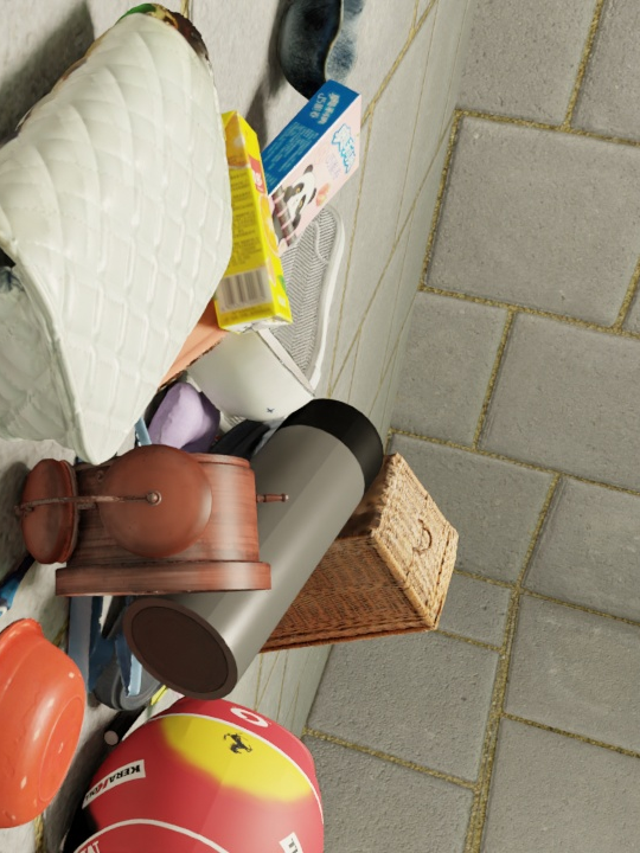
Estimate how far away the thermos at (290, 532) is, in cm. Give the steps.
Opposite edges: (366, 416), (154, 678)
Actual size across the view ≈ 23.4 cm
Apparent size = sqrt((366 - 154)^2 + (678 - 416)^2) = 337 px
Focal length ≈ 1090 px
Depth = focal length * actual size / apparent size = 1090 * 23.4 / 337 = 75.7 cm
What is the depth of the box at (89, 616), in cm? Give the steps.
Opposite edges: (138, 421), (135, 698)
Actual size across the view ≈ 18.5 cm
Apparent size = sqrt((138 - 135)^2 + (698 - 421)^2) = 277 px
Depth = focal length * actual size / apparent size = 1090 * 18.5 / 277 = 72.8 cm
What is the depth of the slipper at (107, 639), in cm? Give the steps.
Opposite edges: (242, 422), (120, 708)
Actual size across the view ≈ 24.2 cm
Apparent size = sqrt((242 - 120)^2 + (708 - 422)^2) = 311 px
Depth = focal length * actual size / apparent size = 1090 * 24.2 / 311 = 84.8 cm
